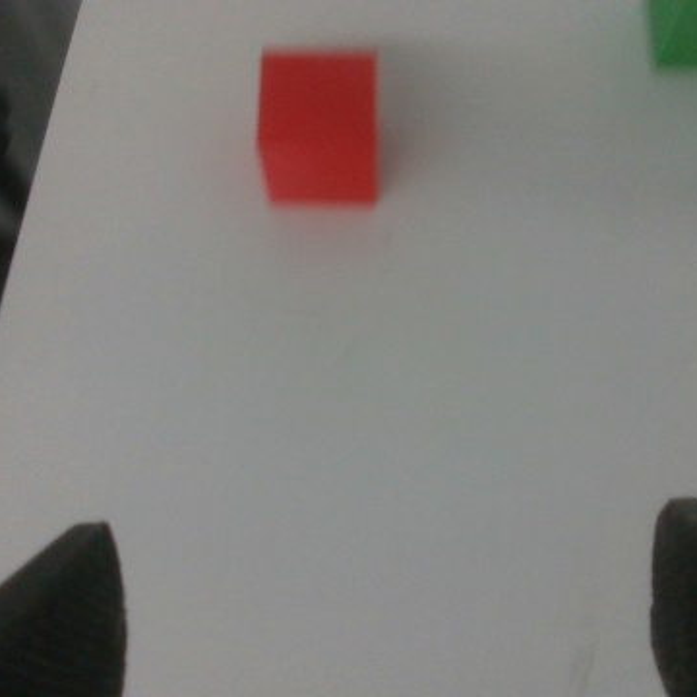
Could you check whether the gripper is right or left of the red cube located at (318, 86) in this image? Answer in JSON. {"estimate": "right"}
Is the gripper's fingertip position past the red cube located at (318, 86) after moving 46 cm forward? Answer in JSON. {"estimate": true}
